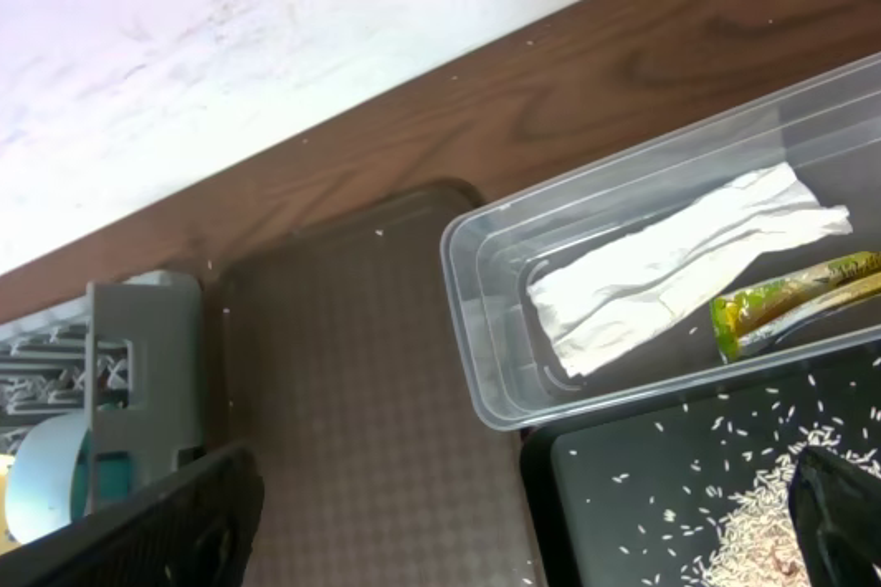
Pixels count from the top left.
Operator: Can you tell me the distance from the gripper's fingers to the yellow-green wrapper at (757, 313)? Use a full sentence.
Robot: The distance separating the yellow-green wrapper at (757, 313) from the fingertips is 288 mm.
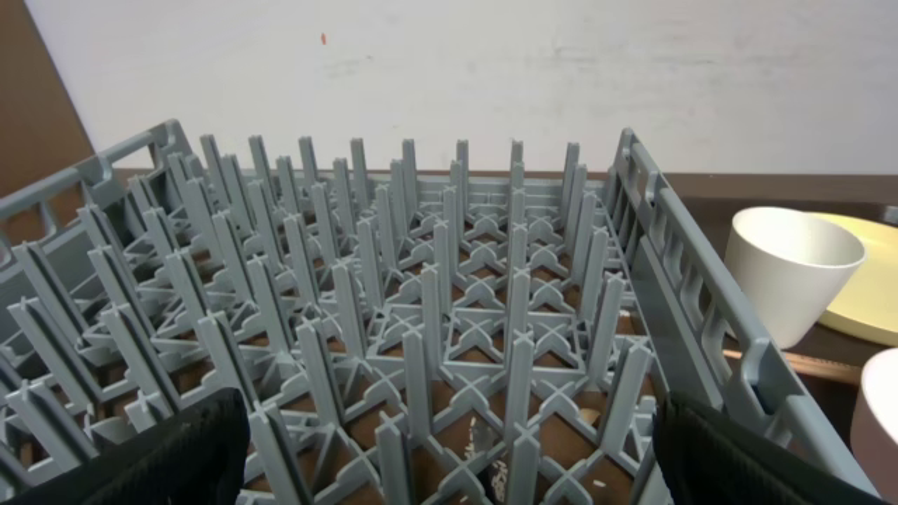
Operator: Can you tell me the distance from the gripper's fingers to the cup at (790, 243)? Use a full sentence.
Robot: The distance separating the cup at (790, 243) from the fingertips is 342 mm.
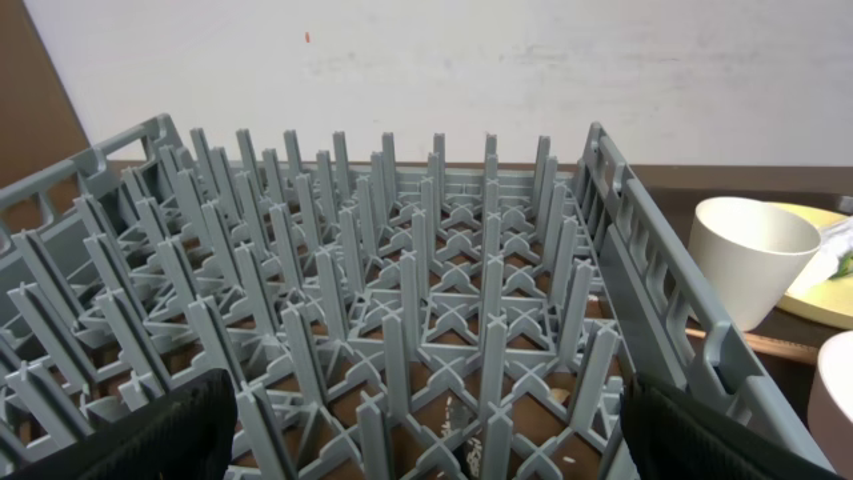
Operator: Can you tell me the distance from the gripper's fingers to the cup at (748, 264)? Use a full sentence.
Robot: The distance separating the cup at (748, 264) from the fingertips is 282 mm.
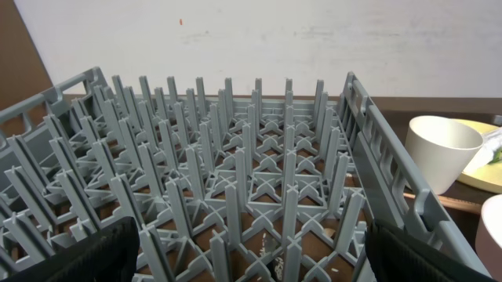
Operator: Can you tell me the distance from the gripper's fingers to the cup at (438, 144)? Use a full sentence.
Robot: The distance separating the cup at (438, 144) from the fingertips is 274 mm.
